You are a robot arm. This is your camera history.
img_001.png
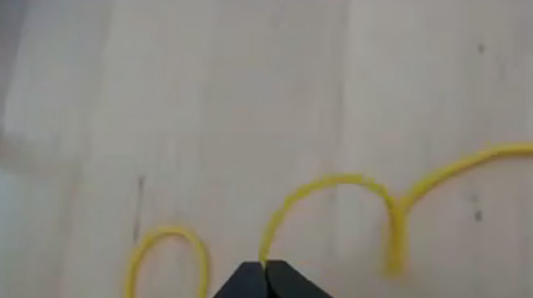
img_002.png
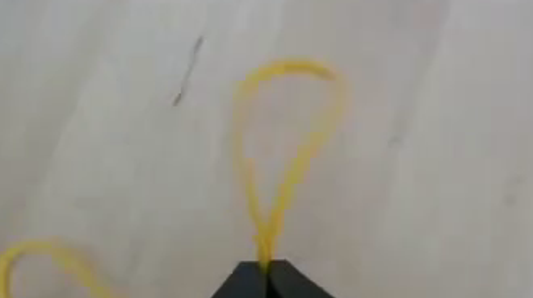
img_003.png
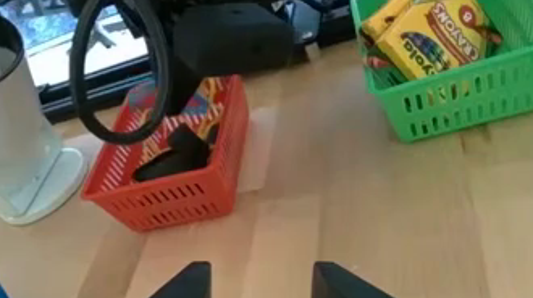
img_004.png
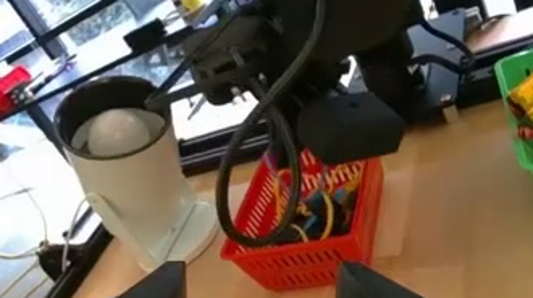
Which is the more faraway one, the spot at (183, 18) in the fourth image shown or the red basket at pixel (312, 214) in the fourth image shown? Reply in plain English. Looks like the spot at (183, 18) in the fourth image shown.
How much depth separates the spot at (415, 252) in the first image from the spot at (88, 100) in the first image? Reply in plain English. by 0.056 meters
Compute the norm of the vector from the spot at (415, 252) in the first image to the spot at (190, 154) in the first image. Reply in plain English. Roughly 0.077 meters in a straight line.
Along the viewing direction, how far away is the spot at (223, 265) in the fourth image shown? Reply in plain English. The depth is 0.496 meters.
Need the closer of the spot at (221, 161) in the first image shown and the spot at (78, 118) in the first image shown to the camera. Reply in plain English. The spot at (221, 161) in the first image shown is closer.
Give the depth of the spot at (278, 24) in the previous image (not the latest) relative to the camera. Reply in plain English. Maybe 0.293 meters.
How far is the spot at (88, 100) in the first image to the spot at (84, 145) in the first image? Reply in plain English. Approximately 0.018 meters.
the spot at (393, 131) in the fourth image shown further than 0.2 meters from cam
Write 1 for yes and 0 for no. 1
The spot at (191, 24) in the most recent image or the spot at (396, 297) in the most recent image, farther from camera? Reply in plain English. The spot at (191, 24) in the most recent image lies farther out.
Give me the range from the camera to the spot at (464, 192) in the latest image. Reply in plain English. 0.430 meters or so.
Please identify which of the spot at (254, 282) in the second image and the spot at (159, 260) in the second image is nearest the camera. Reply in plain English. Pretty sure it's the spot at (254, 282) in the second image.
